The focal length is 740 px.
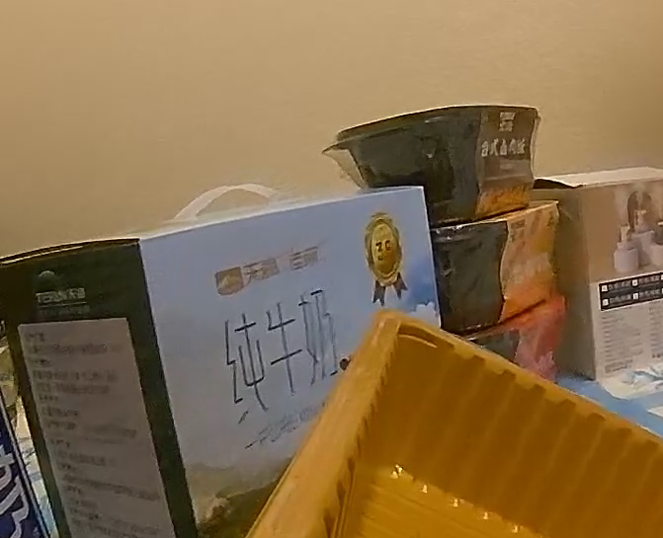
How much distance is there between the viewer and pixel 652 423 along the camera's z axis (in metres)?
0.513

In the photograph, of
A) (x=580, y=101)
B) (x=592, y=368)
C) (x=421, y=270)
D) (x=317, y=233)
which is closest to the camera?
(x=317, y=233)

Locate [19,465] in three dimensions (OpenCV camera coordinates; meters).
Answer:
(-0.164, 0.099, 0.351)

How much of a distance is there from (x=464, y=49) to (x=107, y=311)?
40.44 inches

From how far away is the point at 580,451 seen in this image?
1.043 ft

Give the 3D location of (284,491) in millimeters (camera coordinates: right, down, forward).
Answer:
(-10, 46, 147)

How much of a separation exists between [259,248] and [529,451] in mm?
162

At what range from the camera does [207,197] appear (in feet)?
3.838

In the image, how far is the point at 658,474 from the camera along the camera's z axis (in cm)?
31.3

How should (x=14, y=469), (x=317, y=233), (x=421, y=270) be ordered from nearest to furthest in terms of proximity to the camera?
(x=14, y=469) → (x=317, y=233) → (x=421, y=270)

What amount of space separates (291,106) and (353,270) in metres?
0.793

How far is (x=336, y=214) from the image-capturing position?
42.1cm

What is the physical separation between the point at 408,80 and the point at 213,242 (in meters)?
0.933

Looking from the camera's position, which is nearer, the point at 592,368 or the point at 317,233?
the point at 317,233

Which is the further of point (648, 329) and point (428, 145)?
point (648, 329)

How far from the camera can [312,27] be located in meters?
1.166

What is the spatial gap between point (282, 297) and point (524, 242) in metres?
0.278

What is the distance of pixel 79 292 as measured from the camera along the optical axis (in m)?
0.323

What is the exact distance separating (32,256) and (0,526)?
13.3cm

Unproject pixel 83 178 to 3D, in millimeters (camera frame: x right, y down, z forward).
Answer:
(-395, -155, 1138)

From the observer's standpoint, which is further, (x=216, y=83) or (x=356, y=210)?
(x=216, y=83)

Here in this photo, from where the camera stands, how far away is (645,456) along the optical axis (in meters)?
0.314

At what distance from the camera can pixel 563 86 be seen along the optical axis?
123.5 centimetres
